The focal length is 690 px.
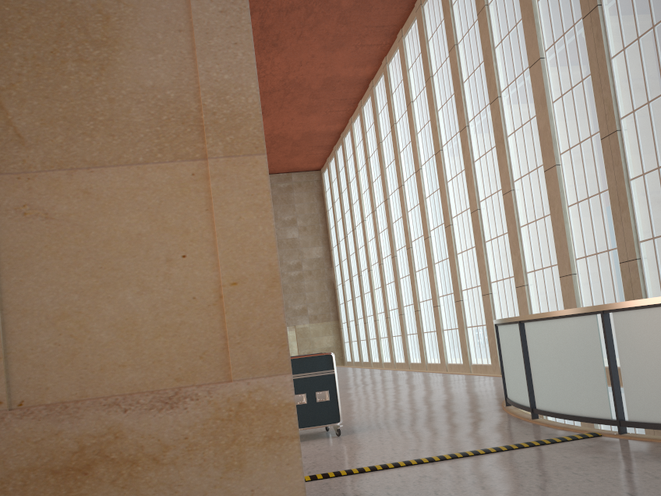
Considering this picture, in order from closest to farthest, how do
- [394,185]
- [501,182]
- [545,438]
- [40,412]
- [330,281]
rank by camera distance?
[40,412] → [545,438] → [501,182] → [394,185] → [330,281]

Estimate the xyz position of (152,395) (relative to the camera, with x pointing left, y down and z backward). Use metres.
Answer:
(1.58, 1.30, -6.04)

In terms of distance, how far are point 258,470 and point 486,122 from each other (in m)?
23.4

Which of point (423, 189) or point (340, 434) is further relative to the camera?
point (423, 189)

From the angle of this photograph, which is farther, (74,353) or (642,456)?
(642,456)

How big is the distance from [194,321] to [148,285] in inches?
20.8

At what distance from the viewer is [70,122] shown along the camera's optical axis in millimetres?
6334

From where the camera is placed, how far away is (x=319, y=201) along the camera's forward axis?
205 feet

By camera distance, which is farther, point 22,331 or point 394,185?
point 394,185

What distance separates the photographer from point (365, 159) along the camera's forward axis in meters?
46.3

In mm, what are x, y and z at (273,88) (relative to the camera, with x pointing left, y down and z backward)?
(3449, -9543, -42236)

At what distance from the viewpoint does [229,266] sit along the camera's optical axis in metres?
6.33

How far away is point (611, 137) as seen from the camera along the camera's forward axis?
19.1 metres

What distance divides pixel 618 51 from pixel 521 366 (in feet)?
35.9

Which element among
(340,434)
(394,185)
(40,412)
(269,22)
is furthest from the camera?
(394,185)

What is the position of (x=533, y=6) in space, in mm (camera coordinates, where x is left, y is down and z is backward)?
(-6531, -7732, -22860)

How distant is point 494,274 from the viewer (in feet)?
91.1

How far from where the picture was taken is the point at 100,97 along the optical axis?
6.41 m

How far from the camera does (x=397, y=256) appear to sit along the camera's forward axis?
4131 cm

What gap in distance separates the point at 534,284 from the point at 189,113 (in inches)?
789

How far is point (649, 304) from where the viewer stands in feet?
28.0

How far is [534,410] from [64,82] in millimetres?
8748

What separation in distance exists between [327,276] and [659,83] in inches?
1788
